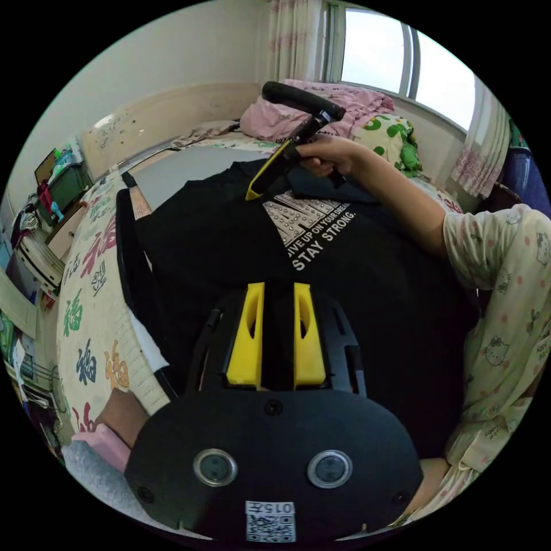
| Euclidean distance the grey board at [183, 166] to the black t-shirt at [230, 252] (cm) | 75.7 |
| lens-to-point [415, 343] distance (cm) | 19.0 |
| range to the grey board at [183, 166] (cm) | 62.1 |
